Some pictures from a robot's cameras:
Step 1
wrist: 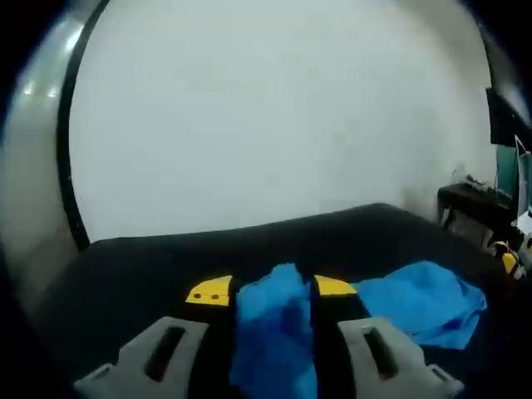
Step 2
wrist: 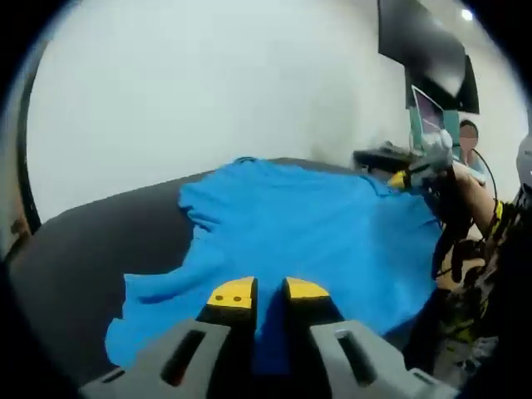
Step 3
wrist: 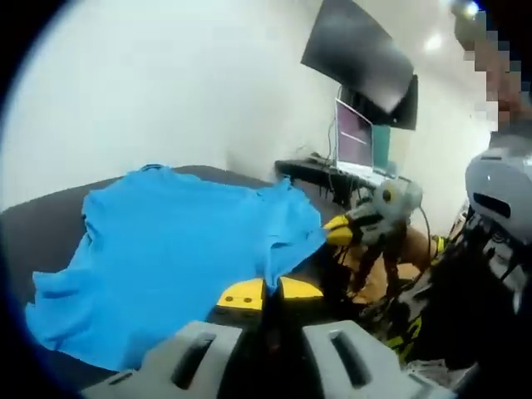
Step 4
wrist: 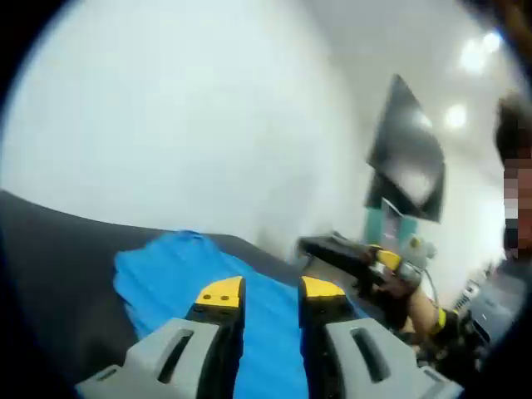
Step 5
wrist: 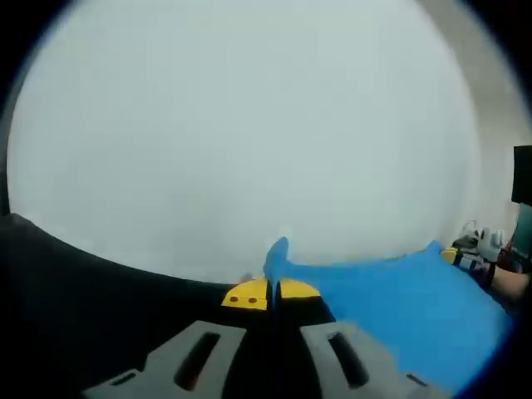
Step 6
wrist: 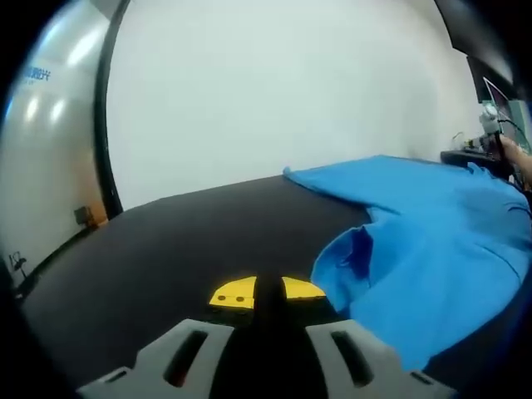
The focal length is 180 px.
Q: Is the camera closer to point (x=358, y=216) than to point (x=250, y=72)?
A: yes
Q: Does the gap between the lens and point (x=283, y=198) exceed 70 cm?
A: no
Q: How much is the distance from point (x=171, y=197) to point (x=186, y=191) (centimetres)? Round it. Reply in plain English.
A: Around 6 cm, point to point.
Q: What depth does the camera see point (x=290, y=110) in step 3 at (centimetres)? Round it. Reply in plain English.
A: 127 cm from the camera.
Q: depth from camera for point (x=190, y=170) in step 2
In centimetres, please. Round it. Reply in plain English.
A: Maybe 61 cm.
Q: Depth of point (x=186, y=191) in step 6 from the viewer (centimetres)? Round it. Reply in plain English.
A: Looks like 58 cm.
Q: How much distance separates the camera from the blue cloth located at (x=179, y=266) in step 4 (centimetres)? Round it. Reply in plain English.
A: Maybe 32 cm.
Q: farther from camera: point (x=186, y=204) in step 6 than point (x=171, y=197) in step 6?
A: no
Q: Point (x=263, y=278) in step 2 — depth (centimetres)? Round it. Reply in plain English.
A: It's 14 cm away.
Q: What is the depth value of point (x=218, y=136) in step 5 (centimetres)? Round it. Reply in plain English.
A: I'd say 17 cm.
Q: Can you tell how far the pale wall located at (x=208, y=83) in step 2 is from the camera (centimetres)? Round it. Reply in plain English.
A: Somewhere near 53 cm.
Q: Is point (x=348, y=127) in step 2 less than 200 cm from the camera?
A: yes
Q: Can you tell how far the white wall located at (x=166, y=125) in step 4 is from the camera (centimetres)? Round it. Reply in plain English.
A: It's 45 cm away.
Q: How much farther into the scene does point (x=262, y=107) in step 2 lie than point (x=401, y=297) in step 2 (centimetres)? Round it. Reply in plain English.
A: 58 cm.
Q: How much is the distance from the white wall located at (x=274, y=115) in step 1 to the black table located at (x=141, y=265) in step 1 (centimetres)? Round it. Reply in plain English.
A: Somewhere around 54 cm.
